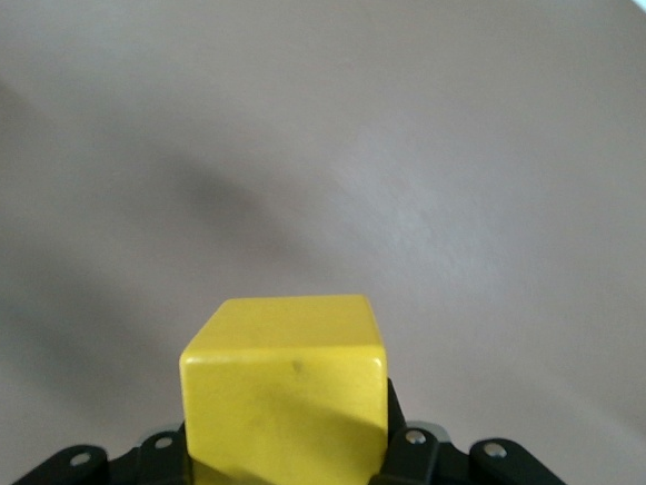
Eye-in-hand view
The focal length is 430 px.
Hey, which is nearer the camera, the surface at (3, 268) or the yellow block @ (284, 401)?
[1] the yellow block @ (284, 401)
[2] the surface at (3, 268)
-> [1] the yellow block @ (284, 401)
Quick one: depth of the surface at (623, 307)?
[1] 396 mm
[2] 563 mm
-> [1] 396 mm
Estimate the camera's range to the surface at (123, 401).
[1] 414 mm
[2] 667 mm
-> [1] 414 mm
